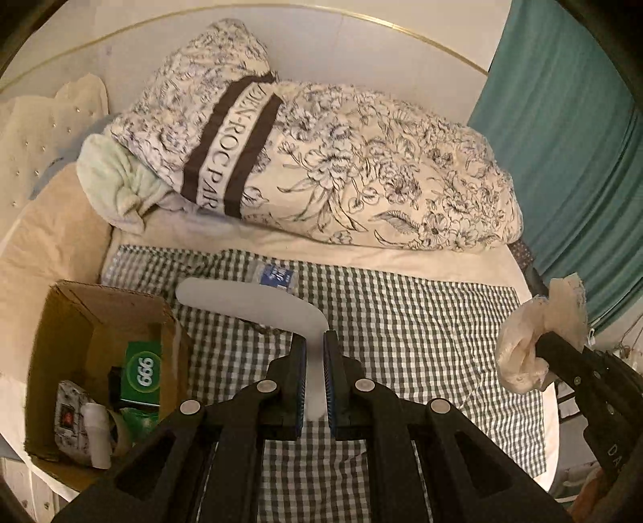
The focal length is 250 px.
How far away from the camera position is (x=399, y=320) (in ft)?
1.553

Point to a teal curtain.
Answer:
(571, 153)

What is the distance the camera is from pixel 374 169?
0.492 m

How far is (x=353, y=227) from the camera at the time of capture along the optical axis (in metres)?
0.511

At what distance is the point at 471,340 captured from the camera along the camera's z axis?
18.35 inches

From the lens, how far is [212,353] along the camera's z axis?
14.85 inches

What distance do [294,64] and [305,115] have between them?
24.74 inches

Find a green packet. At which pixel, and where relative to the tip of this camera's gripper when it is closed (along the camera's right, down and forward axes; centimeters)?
[143, 374], offset (-22.7, 9.8, 12.6)

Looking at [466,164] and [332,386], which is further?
[466,164]

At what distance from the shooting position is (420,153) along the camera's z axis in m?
0.612

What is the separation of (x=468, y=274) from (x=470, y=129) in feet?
1.917

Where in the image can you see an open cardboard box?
(52, 322)

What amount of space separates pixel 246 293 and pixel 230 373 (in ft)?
0.957

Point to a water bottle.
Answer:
(275, 275)

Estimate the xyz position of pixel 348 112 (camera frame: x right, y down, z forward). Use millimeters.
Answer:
(92, -416, 528)

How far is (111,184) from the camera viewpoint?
396mm

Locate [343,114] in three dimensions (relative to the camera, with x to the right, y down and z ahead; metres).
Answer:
(0.079, -0.409, 0.526)

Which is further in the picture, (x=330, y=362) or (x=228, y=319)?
(x=228, y=319)

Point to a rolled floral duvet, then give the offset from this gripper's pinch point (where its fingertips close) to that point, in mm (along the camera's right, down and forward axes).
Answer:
[342, 169], offset (61, -252, 341)

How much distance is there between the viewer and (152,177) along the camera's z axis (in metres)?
0.443

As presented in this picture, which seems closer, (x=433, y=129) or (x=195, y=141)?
(x=195, y=141)

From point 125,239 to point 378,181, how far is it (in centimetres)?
60.1
